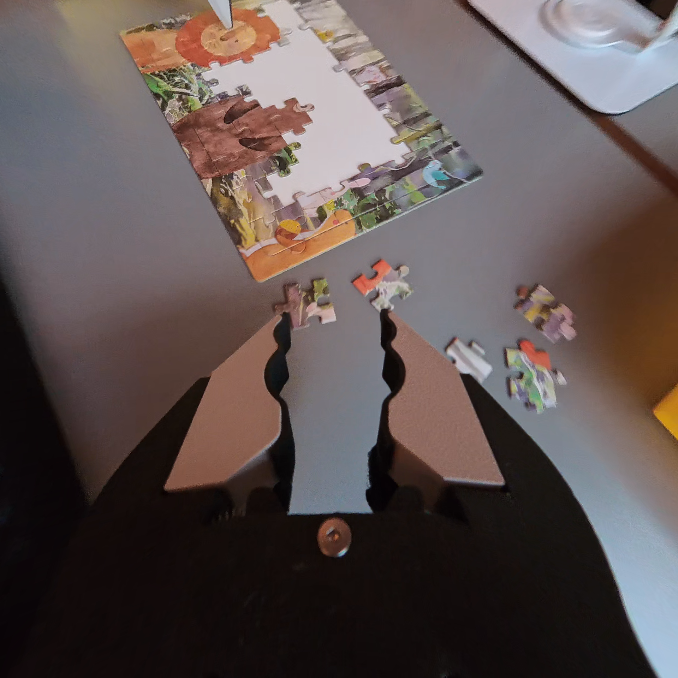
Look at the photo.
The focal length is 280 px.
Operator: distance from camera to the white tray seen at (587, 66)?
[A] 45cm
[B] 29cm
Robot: B
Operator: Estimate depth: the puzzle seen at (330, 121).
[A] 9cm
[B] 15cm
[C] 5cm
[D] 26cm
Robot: D
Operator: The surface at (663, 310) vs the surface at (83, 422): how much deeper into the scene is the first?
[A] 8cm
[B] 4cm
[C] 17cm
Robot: B
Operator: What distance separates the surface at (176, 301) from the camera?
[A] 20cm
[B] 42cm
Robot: A
